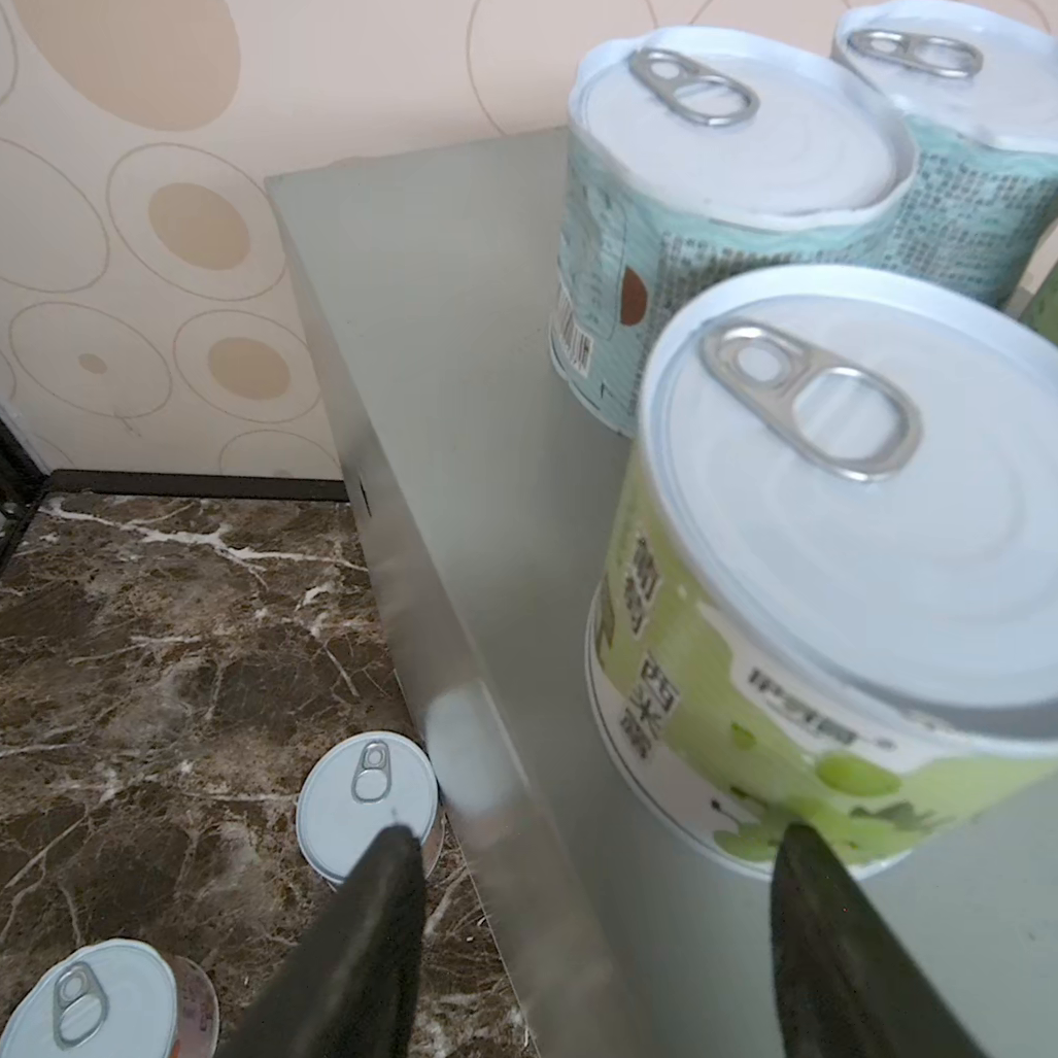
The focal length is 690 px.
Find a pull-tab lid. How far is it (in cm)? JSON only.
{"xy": [963, 65], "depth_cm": 17.6}
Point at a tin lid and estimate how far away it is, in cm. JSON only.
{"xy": [91, 1034], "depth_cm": 31.6}
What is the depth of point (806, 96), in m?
0.159
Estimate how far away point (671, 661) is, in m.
0.090
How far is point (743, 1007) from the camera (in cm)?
10.5
